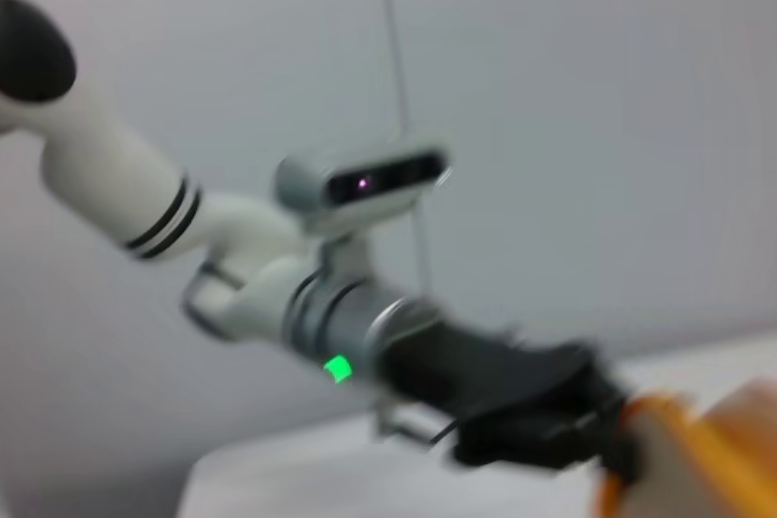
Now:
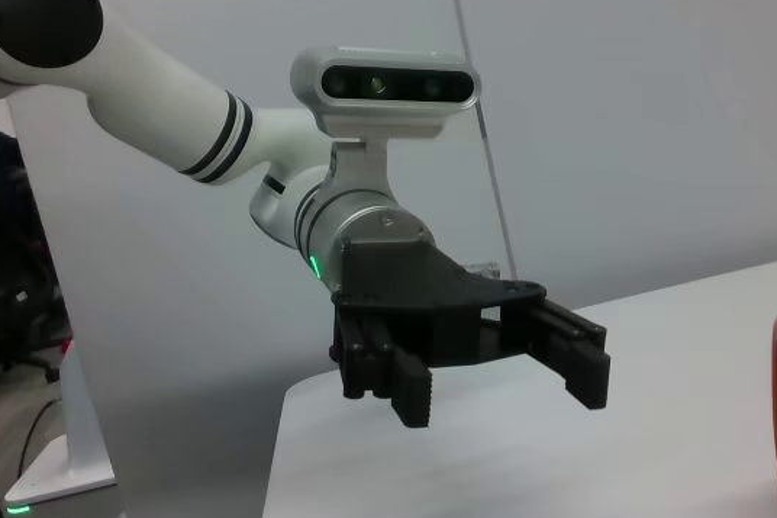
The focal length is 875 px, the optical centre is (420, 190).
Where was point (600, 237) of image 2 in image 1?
[528, 300]
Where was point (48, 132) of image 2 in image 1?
out of view
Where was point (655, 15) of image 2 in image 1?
[587, 91]
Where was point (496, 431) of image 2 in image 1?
[415, 493]
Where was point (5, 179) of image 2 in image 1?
out of view
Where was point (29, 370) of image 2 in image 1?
out of view
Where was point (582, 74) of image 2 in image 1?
[516, 143]
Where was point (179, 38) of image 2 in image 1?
[122, 86]
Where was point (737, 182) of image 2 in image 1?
[658, 252]
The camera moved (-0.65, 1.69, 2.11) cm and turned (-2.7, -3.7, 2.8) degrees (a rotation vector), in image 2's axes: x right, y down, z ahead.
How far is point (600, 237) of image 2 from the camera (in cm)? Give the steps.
Same point in image 1: (528, 300)
Lens distortion: small
Corrected for the turn = (528, 300) rotated by (2.7, 3.7, -2.8) degrees = (590, 252)
Parallax in y = 252 - 237 = 15 px
Pixels from centre = 252 - 190 = 62 px
Depth = (focal length · move down - pixels from centre · move ahead) / parallax = (875 · 1.69 - 62 · 2.11) / 15 = (1478.75 - 130.82) / 15 = 1347.93 / 15 = 89.9 cm
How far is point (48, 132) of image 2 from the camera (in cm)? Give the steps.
Same point in image 1: out of view, so can't triangulate
Depth by eye ≈ 83.8 cm
